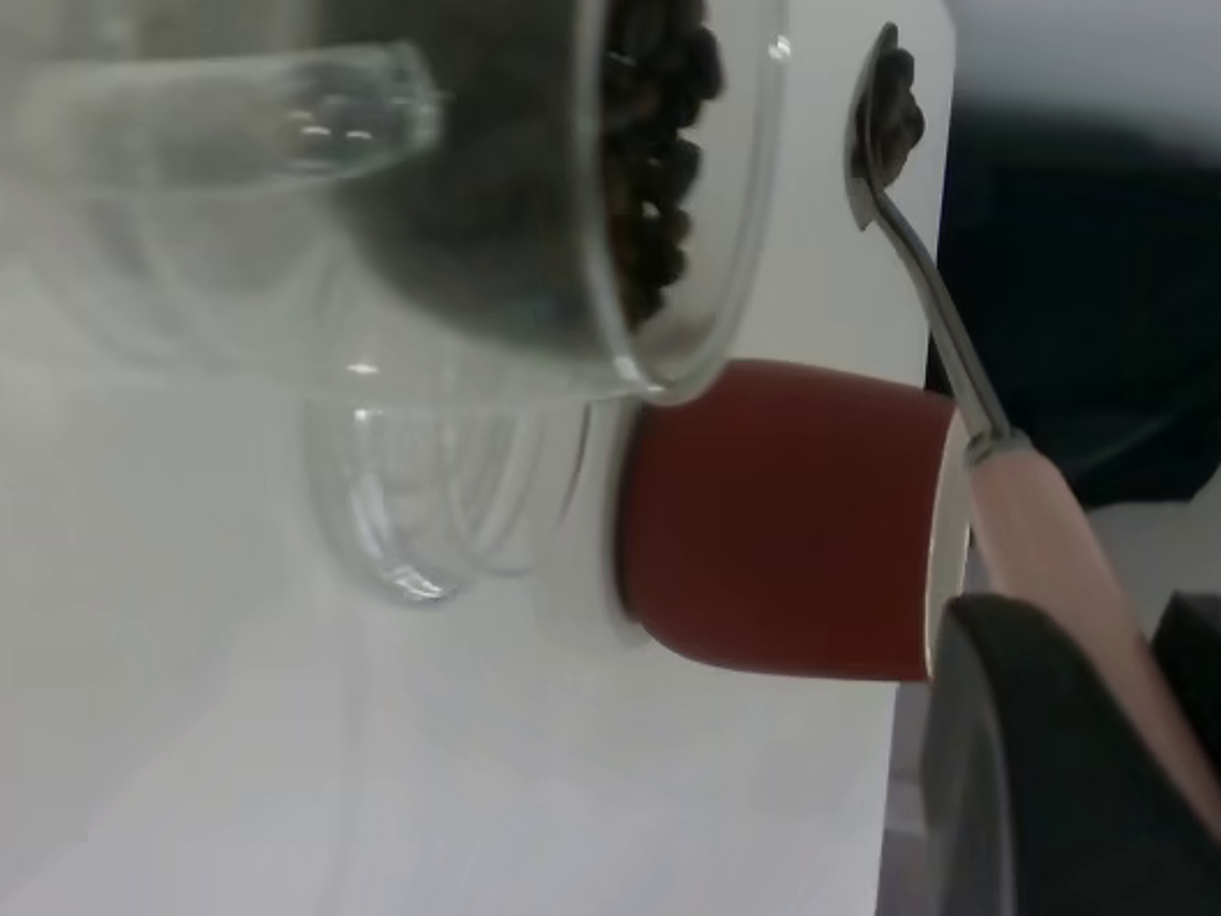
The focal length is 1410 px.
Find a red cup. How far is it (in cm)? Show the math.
Location: (795, 534)
Edge pixels: (778, 671), (812, 369)
Size in pixels = sqrt((812 - 778)**2 + (671 - 369)**2) = 304 px
Real size ~ 8.9 cm
Distance = focal length * real size / size in pixels = 1410 * 8.9 / 304 = 41.3 cm
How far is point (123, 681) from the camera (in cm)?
22.9
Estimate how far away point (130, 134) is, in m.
0.213
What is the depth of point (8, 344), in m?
0.198
